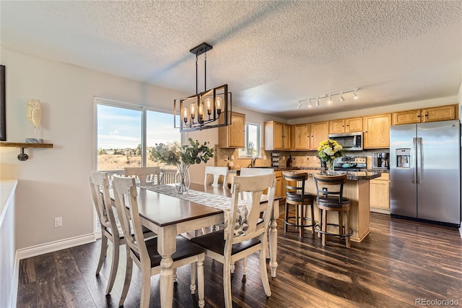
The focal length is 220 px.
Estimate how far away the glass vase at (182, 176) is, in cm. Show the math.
Edge pixels: (184, 163), (182, 194)
True span ≈ 34.7 cm
Span in pixels = √((184 − 182)² + (194 − 163)²) = 31 px
Depth = focal length × true span ÷ span in pixels = 220 × 34.7 ÷ 31 = 246.3 cm
